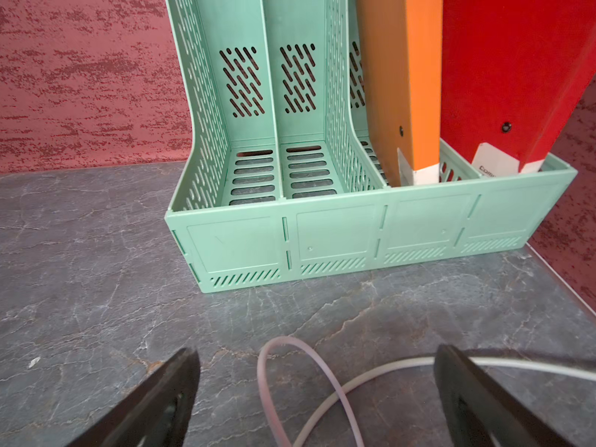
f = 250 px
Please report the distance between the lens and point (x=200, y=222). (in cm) 18.7 centimeters
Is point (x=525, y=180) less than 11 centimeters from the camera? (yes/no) no
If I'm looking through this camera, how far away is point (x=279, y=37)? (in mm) 335 millimeters
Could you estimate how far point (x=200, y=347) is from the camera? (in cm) 20.8 centimeters
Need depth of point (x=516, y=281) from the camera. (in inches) 8.8 inches
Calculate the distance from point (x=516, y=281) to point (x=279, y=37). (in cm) 38.2 centimeters
